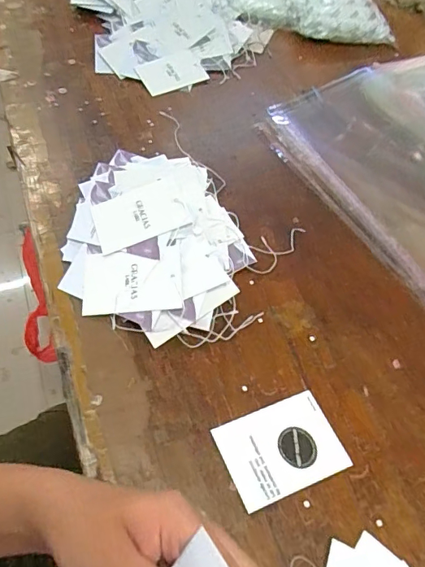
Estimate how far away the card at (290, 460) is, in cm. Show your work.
Endpoints: (229, 474), (331, 426)
True span ≈ 8.6 cm
Span in the image = √((331 - 229)² + (474 - 426)²) = 113 px
Focal length ≈ 460 px
Distance from the camera = focal length × true span / span in the image = 460 × 8.6 / 113 = 35.0 cm
